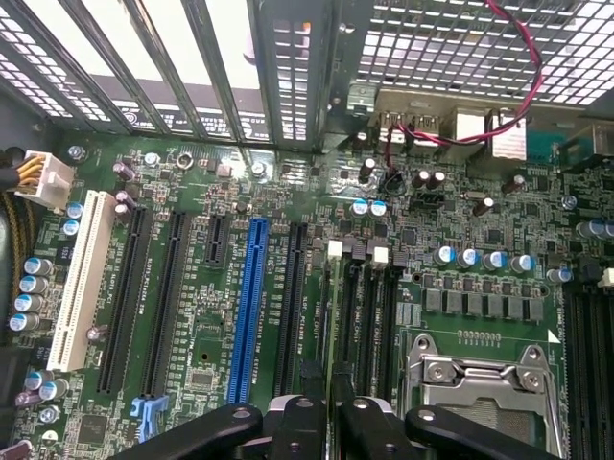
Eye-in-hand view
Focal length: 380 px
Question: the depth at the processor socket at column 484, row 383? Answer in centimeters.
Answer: 17.9 cm.

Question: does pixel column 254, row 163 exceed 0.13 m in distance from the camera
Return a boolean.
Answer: true

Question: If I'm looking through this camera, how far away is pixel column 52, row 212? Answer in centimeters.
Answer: The depth is 19.8 cm.

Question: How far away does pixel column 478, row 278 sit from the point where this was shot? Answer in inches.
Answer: About 7.7 in from the camera.

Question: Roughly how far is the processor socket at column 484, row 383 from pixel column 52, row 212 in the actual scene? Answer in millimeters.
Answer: About 236 mm apart.

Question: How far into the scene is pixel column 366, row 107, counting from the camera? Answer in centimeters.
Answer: The camera is 18.9 cm from pixel column 366, row 107.

